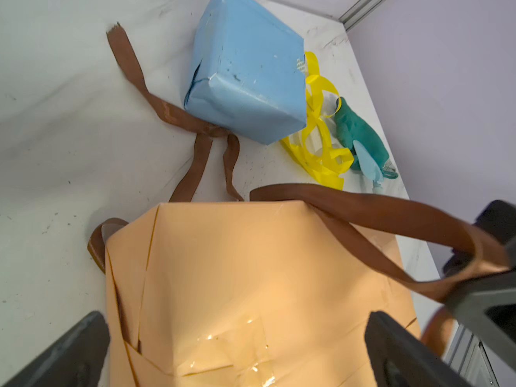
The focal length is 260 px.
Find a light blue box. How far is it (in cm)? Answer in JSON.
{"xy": [245, 93], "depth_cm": 27.3}
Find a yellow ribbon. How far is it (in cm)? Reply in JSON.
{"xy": [323, 166], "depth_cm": 42.3}
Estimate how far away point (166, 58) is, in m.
0.320
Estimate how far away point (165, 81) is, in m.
0.311
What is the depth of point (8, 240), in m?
0.194
